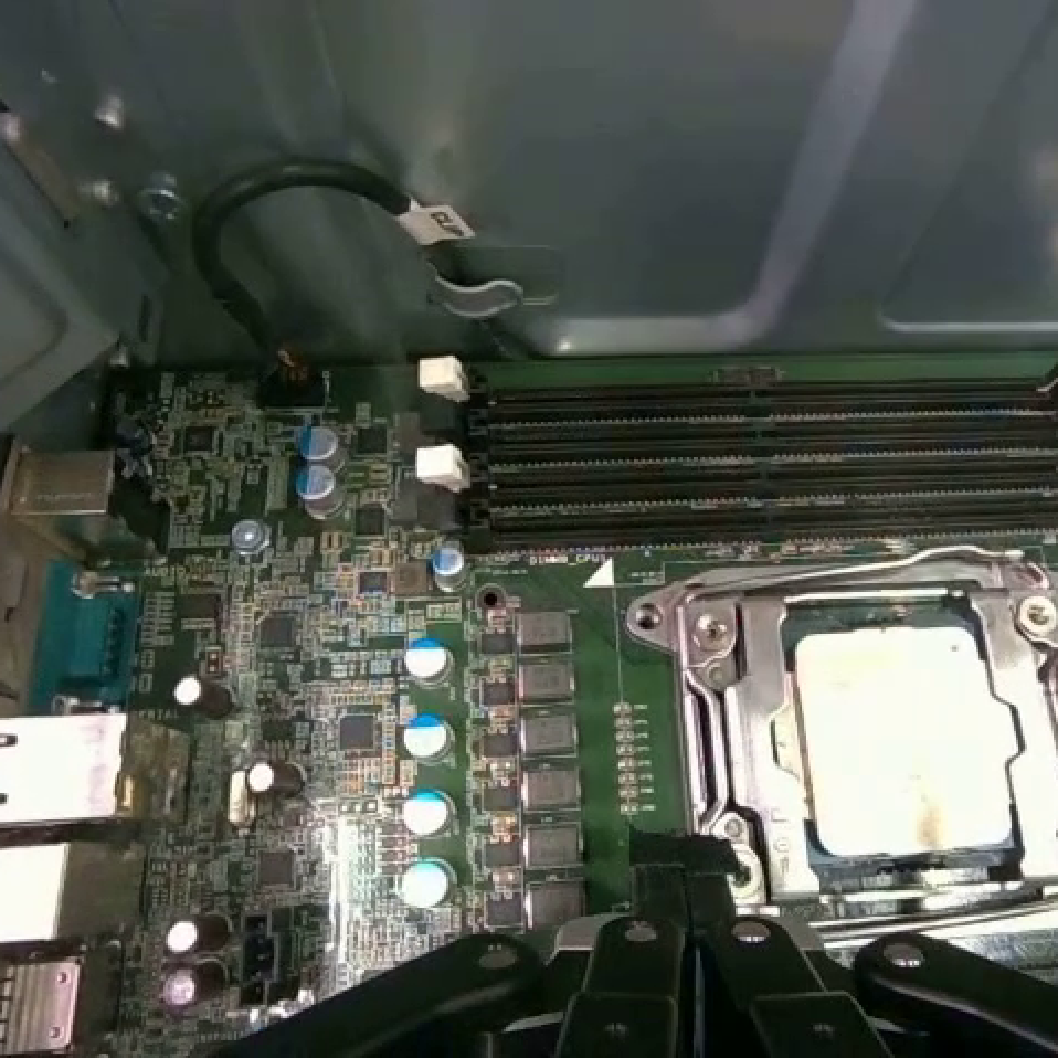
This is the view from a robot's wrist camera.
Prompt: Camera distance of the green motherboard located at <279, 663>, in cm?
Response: 17.6 cm

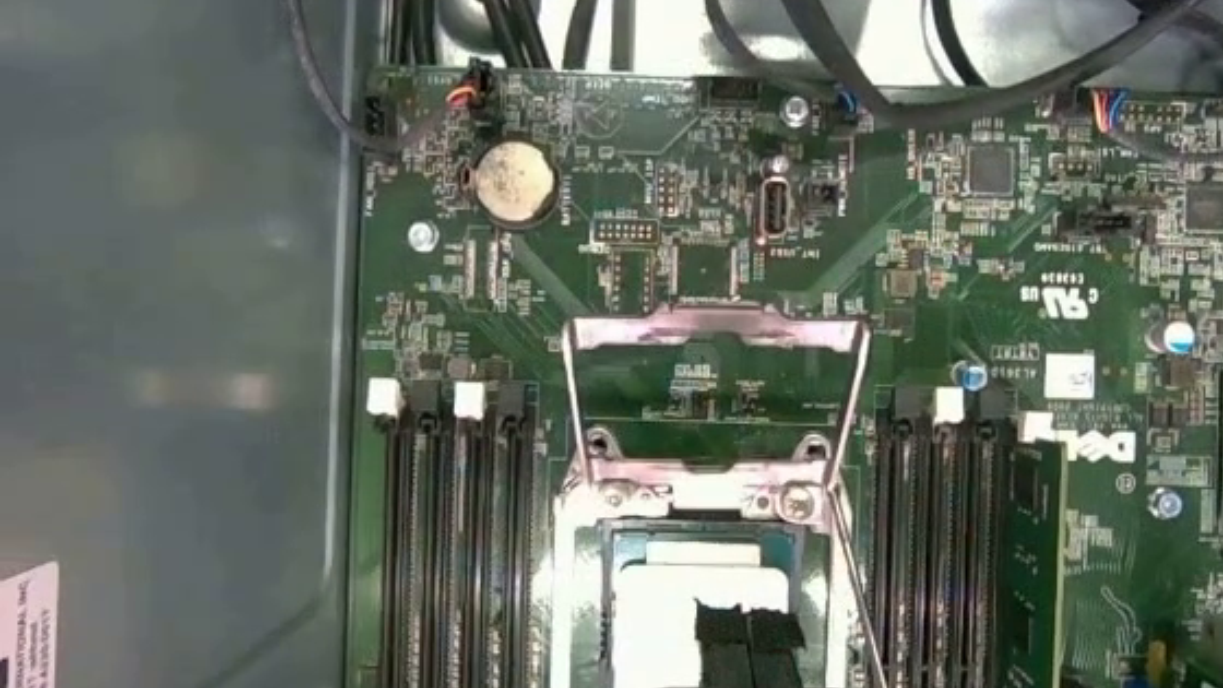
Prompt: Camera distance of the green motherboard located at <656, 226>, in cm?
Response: 22.4 cm

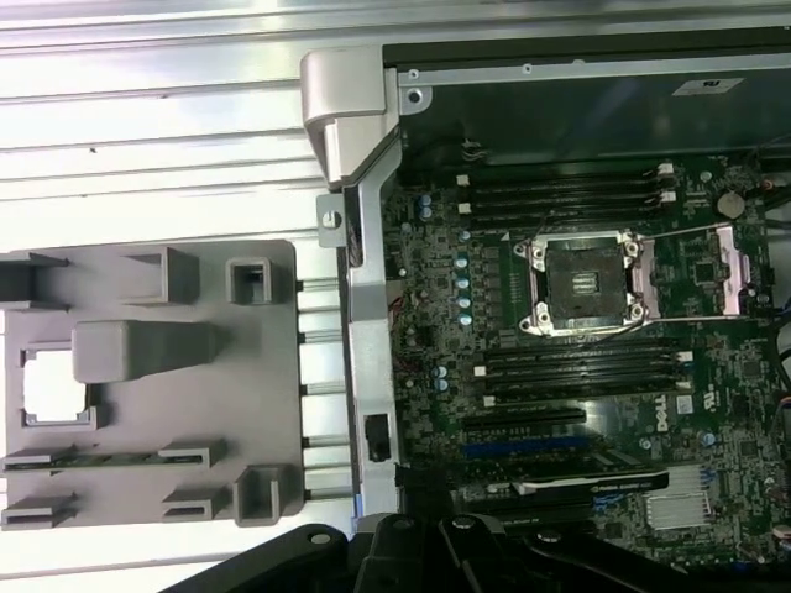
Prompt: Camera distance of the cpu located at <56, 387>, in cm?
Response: 34.8 cm

